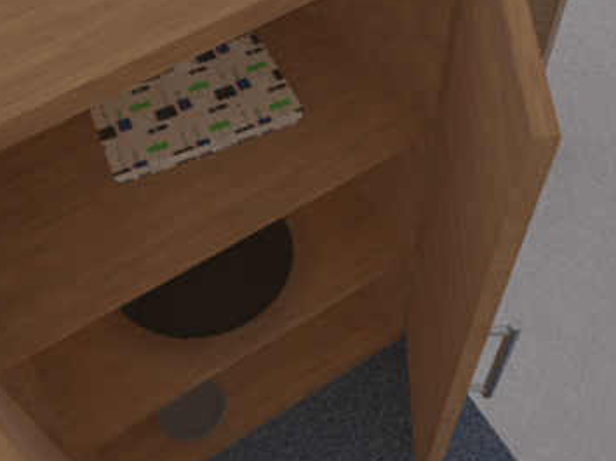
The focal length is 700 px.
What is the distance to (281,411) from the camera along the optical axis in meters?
0.88

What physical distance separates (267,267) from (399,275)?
0.589ft

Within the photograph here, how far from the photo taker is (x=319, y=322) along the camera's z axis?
3.101 ft

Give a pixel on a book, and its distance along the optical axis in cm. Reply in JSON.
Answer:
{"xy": [195, 110], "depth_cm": 63.3}

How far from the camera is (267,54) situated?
26.57 inches

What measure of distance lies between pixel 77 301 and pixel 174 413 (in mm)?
384

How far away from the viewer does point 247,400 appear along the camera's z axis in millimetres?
878

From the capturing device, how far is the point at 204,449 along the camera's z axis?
84.0 centimetres

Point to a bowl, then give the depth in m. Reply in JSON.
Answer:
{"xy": [194, 413], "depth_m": 0.865}

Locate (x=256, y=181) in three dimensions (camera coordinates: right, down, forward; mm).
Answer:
(-44, -41, 594)

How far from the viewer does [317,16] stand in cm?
71.7

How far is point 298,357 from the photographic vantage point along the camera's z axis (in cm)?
91.4

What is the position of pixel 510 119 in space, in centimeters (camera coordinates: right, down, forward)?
(10.8, -5.9, 39.0)

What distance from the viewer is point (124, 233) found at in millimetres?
565

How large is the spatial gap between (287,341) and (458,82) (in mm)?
480
